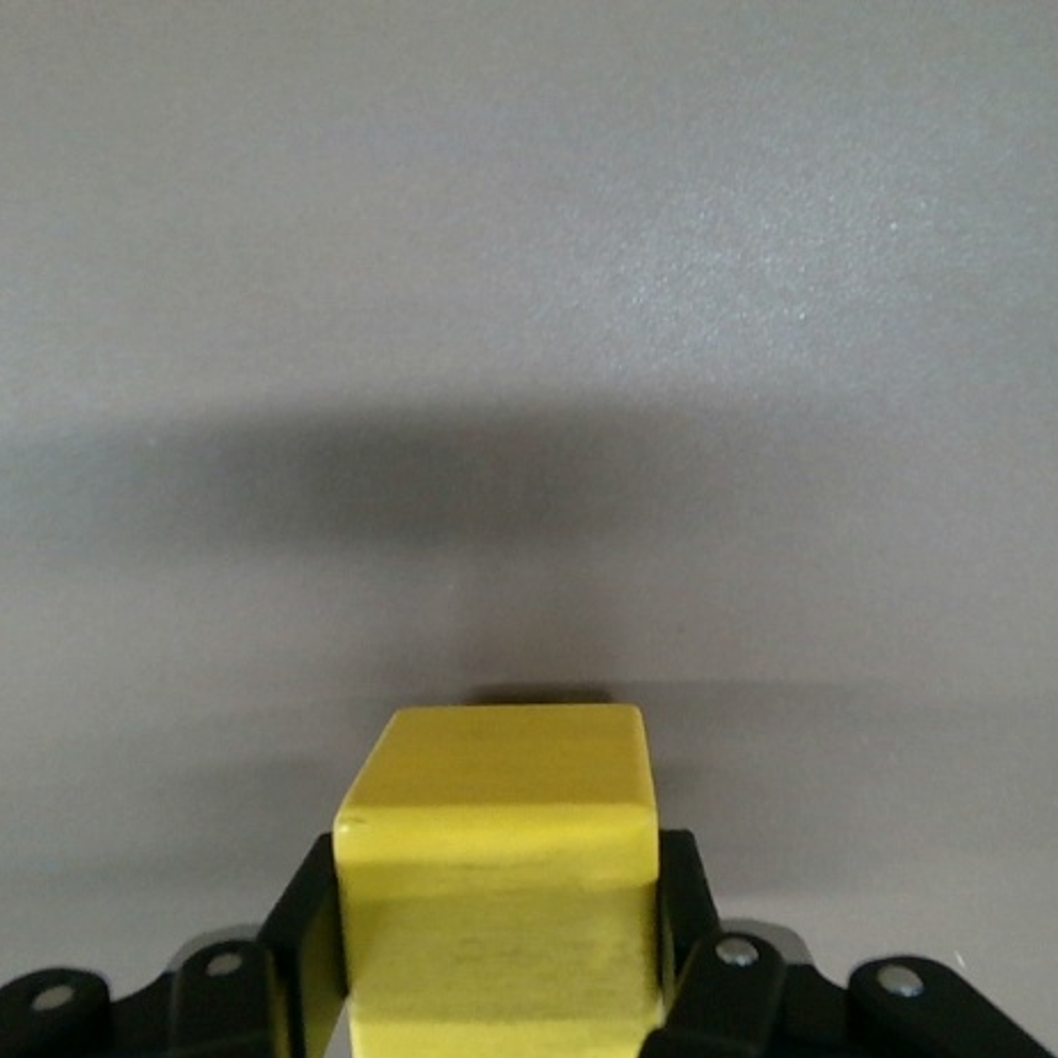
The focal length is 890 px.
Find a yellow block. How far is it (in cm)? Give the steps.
Pixel: (499, 823)
Edges: (341, 896), (654, 896)
Span in pixels = 654 - 341 = 313 px
Actual span: about 4.9 cm
Depth = focal length * actual span / span in pixels = 890 * 4.9 / 313 = 13.9 cm
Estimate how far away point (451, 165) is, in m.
0.17
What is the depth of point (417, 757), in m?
0.16
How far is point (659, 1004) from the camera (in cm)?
13.9
